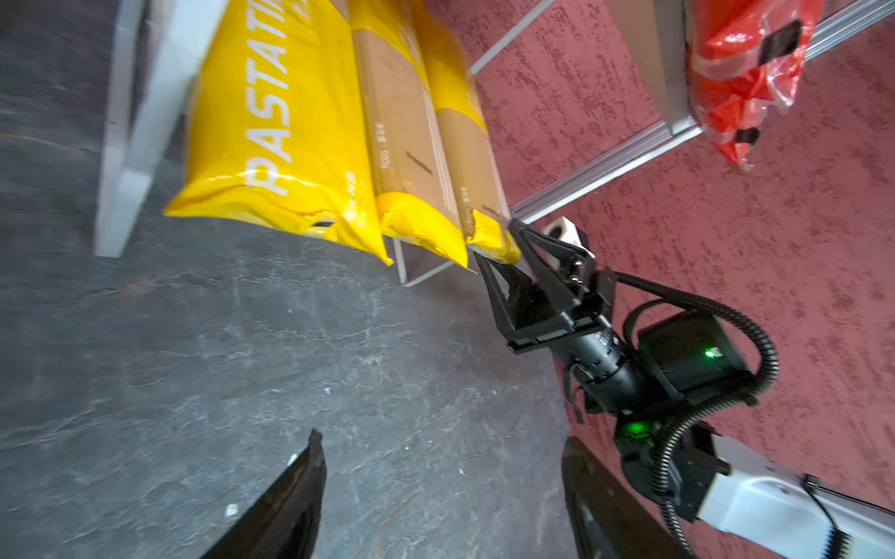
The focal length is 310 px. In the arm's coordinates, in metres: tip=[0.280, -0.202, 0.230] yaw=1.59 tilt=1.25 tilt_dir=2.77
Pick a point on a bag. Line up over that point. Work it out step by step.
Bag: at (278, 158)
Going straight down, the gripper lands at: (205, 485)
Error right in the picture ≈ -0.066 m (measured in the arm's xy plane; from this camera angle, the point appears right of the landing spot)
Error up in the picture ≈ 0.090 m
Picture right, in the arm's axes = (cos(yaw), sin(yaw)) = (cos(1.59), sin(1.59)) = (-0.019, 1.000)
Picture up, in the arm's axes = (-sin(yaw), cos(yaw)) = (-1.000, -0.019)
Move = error right × picture right + error up × picture up = -0.066 × (-0.019, 1.000) + 0.090 × (-1.000, -0.019) = (-0.089, -0.068) m
Target = tip + move = (0.280, -0.202) + (-0.089, -0.068) = (0.191, -0.270) m
Length of the move = √((-0.089)² + (-0.068)²) = 0.112 m
Lined up already (within 0.02 m)? 0.112 ≥ 0.02, so no
